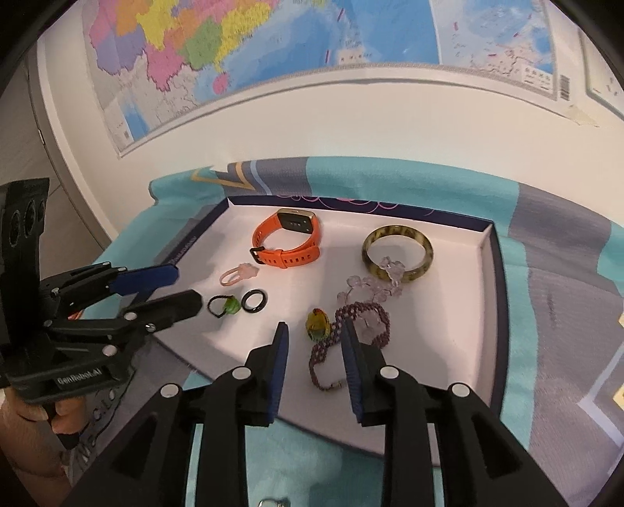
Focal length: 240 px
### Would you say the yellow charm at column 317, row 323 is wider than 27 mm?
No

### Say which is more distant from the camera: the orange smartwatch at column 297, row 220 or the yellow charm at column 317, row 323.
The orange smartwatch

